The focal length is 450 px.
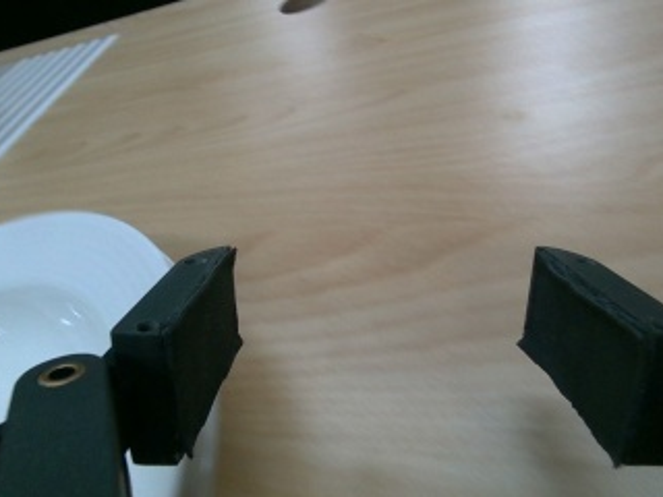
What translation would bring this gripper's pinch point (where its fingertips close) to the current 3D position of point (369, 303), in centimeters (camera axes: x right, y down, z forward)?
(0.2, 1.3, 5.1)

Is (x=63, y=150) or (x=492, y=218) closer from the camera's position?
(x=492, y=218)

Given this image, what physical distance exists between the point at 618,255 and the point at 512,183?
4.9cm

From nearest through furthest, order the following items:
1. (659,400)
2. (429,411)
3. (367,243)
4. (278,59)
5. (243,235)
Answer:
(659,400), (429,411), (367,243), (243,235), (278,59)

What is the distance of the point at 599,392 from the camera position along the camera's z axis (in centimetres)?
7.4

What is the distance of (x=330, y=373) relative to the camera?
0.151 meters

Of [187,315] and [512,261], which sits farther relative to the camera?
[512,261]

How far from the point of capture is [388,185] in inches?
7.81

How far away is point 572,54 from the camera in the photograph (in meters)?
0.213

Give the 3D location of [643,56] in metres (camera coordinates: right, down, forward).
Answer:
(0.140, -0.086, 0.196)

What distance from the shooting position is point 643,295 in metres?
0.074

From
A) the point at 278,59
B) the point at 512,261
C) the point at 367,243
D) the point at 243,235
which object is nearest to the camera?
the point at 512,261

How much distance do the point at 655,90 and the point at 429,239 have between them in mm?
116

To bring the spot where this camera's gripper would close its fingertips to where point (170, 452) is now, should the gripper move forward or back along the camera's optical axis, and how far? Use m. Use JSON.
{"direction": "back", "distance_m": 0.039}

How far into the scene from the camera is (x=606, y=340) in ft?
0.236

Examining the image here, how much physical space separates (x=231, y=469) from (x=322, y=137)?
161mm

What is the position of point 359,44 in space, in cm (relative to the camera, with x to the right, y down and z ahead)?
(1.8, -13.1, 28.8)

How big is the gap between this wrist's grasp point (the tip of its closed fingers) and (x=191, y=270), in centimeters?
4.6

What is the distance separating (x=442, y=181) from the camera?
190 millimetres

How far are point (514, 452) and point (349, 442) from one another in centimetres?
4.7

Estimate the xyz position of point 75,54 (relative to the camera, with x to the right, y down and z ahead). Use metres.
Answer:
(-0.272, -0.206, 0.483)

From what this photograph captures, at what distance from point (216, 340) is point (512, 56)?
215 millimetres

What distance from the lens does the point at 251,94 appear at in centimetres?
29.3

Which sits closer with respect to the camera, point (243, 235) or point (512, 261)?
point (512, 261)

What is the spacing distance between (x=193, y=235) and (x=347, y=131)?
0.306 ft

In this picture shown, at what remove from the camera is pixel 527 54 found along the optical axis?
225 millimetres

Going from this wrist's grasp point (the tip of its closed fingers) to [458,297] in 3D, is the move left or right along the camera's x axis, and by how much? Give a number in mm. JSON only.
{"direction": "right", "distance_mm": 31}
